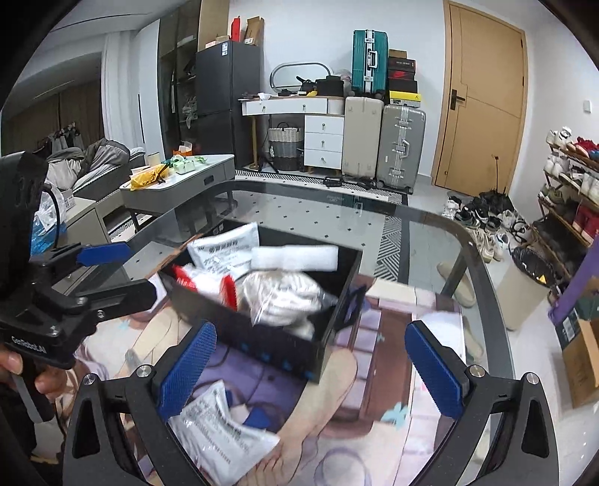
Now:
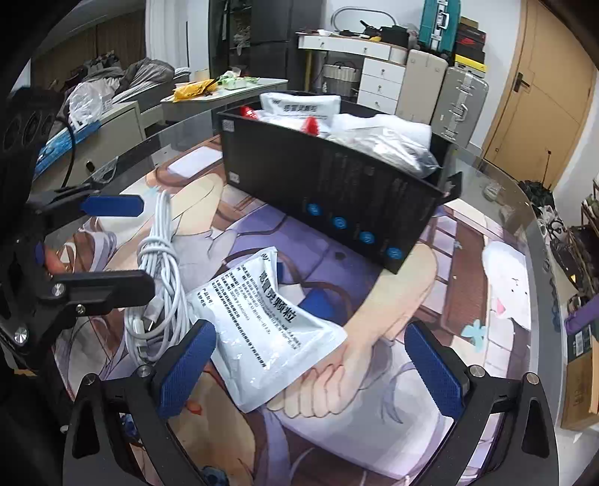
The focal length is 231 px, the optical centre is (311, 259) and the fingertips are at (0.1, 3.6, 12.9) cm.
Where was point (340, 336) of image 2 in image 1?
[274, 440]
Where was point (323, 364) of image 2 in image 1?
[268, 457]
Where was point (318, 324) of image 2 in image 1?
[256, 436]
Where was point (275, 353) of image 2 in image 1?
[235, 454]
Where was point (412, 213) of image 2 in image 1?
[307, 356]
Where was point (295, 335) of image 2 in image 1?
[245, 442]
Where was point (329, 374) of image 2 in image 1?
[273, 462]
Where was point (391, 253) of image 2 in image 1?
[307, 374]
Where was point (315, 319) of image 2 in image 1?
[255, 432]
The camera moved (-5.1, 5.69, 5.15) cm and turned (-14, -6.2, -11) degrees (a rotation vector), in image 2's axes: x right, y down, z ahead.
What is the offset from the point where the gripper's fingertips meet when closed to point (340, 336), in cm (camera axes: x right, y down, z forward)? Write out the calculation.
Match in image 1: (274, 440)
Lens distortion: too large to triangulate
Depth by eye ≈ 11.7 cm
Right of the camera ≈ 1.6 cm
Down from the camera ≈ 4.1 cm
From the fingertips = (right, down, depth) − fingertips = (1.6, 4.1, 11.7) − (0.1, 3.6, 12.9) = (1.5, 0.5, -1.2) cm
Between the fingers? yes
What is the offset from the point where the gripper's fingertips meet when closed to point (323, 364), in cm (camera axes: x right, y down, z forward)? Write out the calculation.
Match in image 1: (268, 457)
Lens distortion: too large to triangulate
Depth by eye ≈ 11.7 cm
Right of the camera ≈ 0.7 cm
Down from the camera ≈ 5.8 cm
From the fingertips = (right, down, depth) − fingertips = (0.7, 5.8, 11.7) − (0.1, 3.6, 12.9) = (0.6, 2.2, -1.2) cm
Between the fingers? maybe
